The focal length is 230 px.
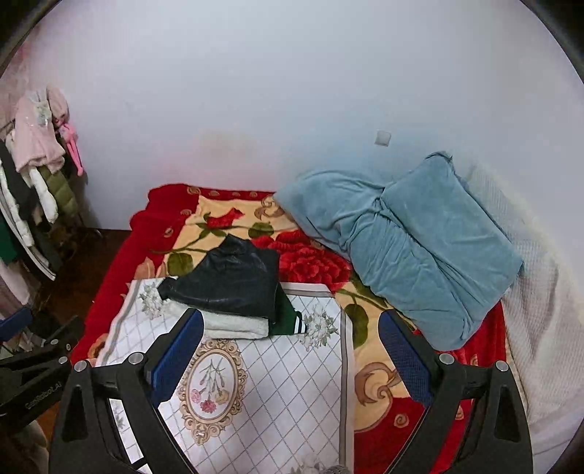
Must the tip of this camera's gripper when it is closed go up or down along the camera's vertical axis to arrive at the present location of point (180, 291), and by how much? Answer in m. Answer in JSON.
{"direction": "down", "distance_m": 0.084}

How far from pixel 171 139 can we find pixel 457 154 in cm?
172.5

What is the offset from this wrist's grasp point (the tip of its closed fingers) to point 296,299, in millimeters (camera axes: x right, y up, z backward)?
(33, -148, -682)

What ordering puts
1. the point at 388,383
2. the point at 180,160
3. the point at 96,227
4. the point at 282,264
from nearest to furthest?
1. the point at 388,383
2. the point at 282,264
3. the point at 180,160
4. the point at 96,227

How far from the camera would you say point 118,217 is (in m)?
1.543

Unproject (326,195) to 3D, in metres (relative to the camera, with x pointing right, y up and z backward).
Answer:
(0.159, 0.213, -0.896)

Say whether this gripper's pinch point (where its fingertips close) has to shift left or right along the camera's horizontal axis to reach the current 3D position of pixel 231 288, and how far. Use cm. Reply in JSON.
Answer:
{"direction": "left", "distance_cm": 15.7}

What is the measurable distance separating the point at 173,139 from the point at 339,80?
0.954 metres

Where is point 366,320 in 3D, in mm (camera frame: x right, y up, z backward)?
(291, -263, -769)

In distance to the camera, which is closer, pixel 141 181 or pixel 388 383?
pixel 388 383

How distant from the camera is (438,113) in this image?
0.863m

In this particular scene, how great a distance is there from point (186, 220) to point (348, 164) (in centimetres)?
92.4

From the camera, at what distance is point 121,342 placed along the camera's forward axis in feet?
1.948

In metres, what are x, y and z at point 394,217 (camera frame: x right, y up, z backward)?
(0.427, 0.122, -0.830)

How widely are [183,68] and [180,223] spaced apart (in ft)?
2.741

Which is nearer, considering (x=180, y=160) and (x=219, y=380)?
(x=219, y=380)

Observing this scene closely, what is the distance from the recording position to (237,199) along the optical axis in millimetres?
1260

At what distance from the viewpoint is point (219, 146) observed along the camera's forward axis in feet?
3.732

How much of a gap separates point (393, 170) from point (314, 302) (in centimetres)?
90.9

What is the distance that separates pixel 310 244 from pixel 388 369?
62.9cm

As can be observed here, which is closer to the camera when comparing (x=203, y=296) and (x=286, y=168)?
(x=203, y=296)

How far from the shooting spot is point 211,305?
0.585 meters

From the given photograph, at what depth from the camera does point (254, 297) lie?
61.1 centimetres

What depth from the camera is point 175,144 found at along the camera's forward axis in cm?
111.9

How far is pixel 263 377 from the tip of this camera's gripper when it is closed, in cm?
60.0

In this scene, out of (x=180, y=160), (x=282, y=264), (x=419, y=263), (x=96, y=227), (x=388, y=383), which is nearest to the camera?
(x=388, y=383)

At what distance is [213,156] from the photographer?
1.185 metres
